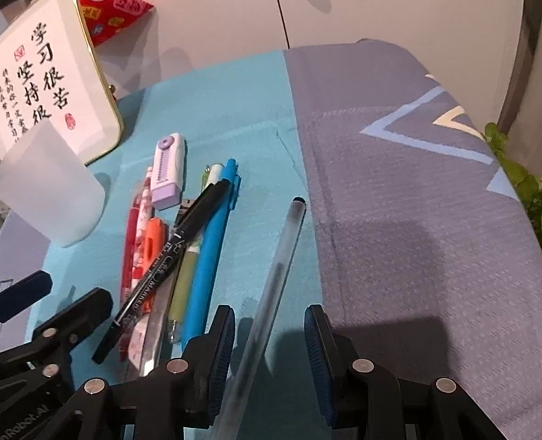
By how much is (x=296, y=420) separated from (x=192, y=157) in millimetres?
207

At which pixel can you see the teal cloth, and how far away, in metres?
(226,111), 0.261 metres

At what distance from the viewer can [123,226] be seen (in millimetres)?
203

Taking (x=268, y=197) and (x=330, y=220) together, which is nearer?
(x=330, y=220)

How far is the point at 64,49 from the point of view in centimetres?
20.9

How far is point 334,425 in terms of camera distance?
62 millimetres

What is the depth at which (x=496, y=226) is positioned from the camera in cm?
13.6

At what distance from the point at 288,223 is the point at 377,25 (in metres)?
0.503

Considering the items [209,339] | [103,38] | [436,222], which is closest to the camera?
[209,339]

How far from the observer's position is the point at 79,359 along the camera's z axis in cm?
14.2

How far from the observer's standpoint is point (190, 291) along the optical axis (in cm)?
15.1

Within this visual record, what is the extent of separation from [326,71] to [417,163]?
163 millimetres

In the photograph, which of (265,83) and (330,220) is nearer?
(330,220)

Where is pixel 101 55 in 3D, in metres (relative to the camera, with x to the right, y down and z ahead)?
(-0.377, -0.380, 0.470)

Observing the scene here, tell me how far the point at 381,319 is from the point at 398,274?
0.088 feet

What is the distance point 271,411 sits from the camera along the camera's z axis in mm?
110

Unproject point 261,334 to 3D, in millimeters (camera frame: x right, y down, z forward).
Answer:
(-5, 58, 134)

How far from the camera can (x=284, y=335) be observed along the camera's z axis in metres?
0.132
